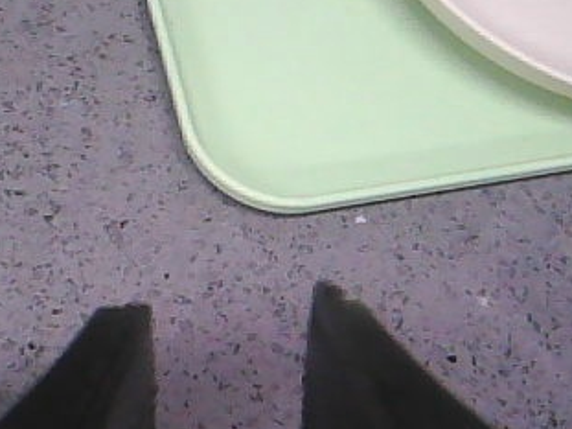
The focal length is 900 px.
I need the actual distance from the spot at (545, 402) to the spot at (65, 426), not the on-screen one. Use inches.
approximately 8.9 in
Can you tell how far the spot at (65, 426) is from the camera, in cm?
approximately 8.5 cm
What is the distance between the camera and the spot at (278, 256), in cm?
approximately 28.5 cm
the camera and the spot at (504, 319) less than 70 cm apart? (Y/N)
Y
